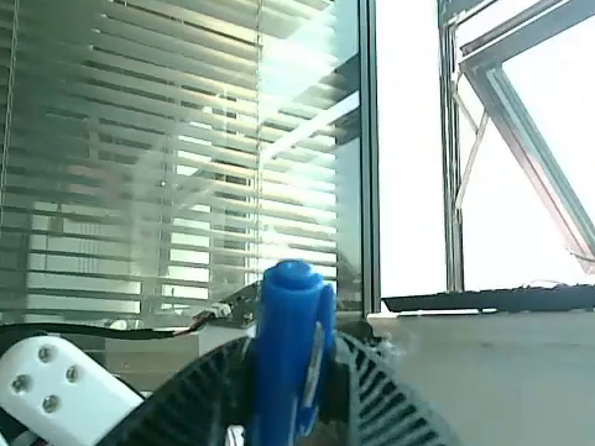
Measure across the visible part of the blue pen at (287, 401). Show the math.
True span ~ 1.4 cm
Edges: (254, 399), (318, 404)
Span in the image = sqrt((318 - 254)**2 + (404 - 399)**2) = 64 px
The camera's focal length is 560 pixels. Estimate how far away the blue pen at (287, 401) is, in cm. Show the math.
Distance = focal length * true span / span in the image = 560 * 1.4 / 64 = 12.2 cm
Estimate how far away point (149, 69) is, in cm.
75.6
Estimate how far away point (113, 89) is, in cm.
72.8
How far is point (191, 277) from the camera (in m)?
0.746
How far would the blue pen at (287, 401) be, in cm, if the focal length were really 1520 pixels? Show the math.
Distance = focal length * true span / span in the image = 1520 * 1.4 / 64 = 33.2 cm
